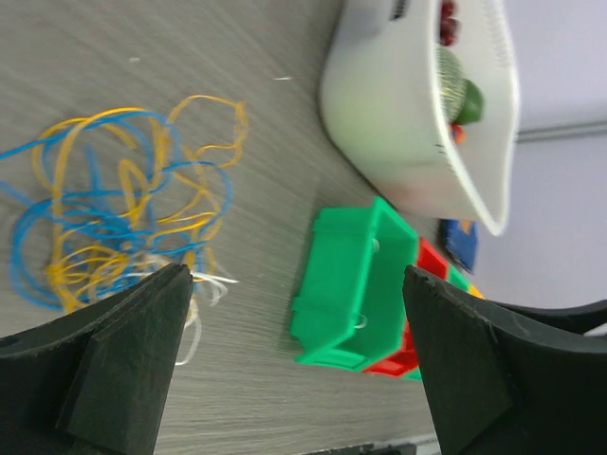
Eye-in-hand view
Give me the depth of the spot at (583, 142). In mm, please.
856
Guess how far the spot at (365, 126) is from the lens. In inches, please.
15.3
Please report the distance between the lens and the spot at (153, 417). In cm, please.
11.2
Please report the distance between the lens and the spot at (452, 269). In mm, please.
572
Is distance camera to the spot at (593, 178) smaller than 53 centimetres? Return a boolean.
false
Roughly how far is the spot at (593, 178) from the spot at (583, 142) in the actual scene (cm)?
9.7
